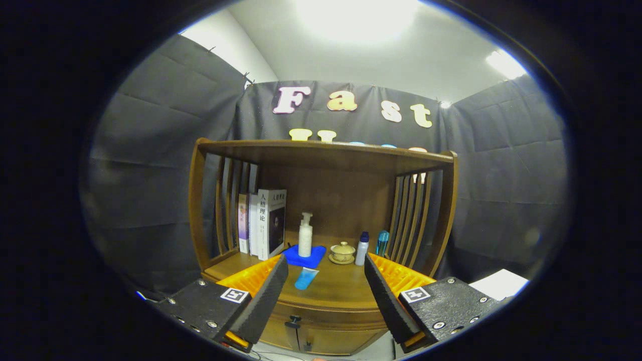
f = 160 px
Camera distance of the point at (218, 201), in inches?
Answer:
15.1 in
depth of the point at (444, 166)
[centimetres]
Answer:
27.3 cm
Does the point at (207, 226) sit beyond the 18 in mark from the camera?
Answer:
Yes
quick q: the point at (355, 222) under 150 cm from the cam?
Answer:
Yes
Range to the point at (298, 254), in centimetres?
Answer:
50.9 cm
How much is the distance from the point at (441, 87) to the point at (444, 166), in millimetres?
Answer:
2345 mm
